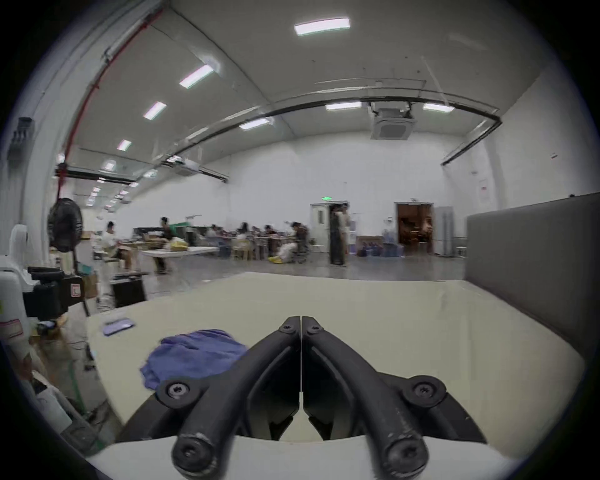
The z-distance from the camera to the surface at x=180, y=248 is 114.8 centimeters.
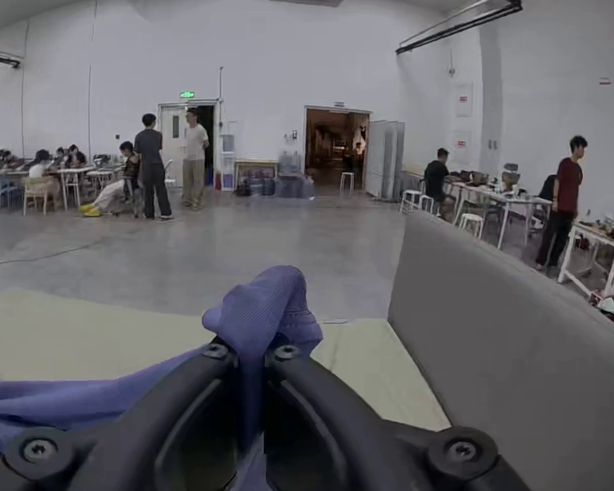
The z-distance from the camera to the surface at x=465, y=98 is 619.6 centimeters.
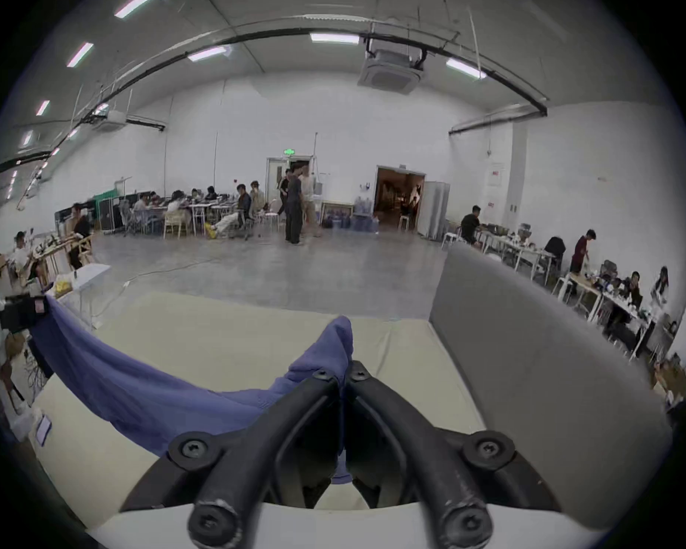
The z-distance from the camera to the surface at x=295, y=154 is 581.8 centimeters.
